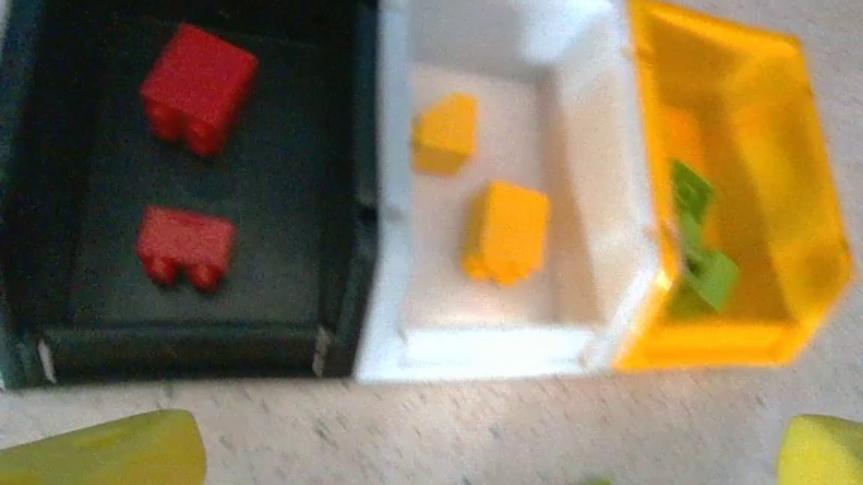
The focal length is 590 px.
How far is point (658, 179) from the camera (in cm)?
26.0
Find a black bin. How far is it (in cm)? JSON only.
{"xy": [353, 168], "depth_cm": 21.5}
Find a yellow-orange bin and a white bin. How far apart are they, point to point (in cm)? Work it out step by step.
Yellow-orange bin: pixel (766, 215), depth: about 33.7 cm
White bin: pixel (593, 185), depth: about 28.5 cm
Offset across the image: about 11.1 cm
Depth offset = 33.7 - 28.5 = 5.2 cm
Straight-line distance = sqrt(offset across the image^2 + depth offset^2) = sqrt(11.1^2 + 5.2^2) = 12.3 cm
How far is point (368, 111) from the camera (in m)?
0.220
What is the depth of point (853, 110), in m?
0.460
